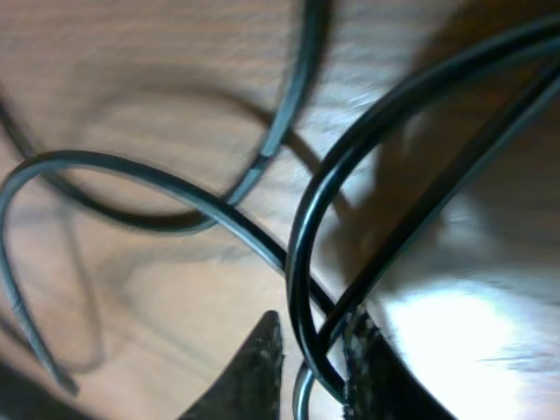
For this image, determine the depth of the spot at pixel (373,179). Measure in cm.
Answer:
8.5 cm.
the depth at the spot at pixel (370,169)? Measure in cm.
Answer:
8.4 cm.
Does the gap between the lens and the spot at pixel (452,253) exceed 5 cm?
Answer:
Yep.
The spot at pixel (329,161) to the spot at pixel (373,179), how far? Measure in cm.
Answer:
1.1 cm.
